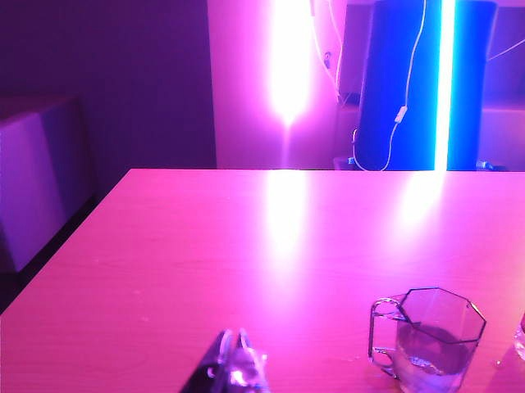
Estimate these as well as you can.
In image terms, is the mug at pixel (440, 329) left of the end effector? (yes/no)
No

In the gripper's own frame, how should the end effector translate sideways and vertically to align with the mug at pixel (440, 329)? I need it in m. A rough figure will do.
Right 0.20 m, down 0.25 m

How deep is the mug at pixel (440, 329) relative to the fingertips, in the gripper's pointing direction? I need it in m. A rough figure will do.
0.23 m

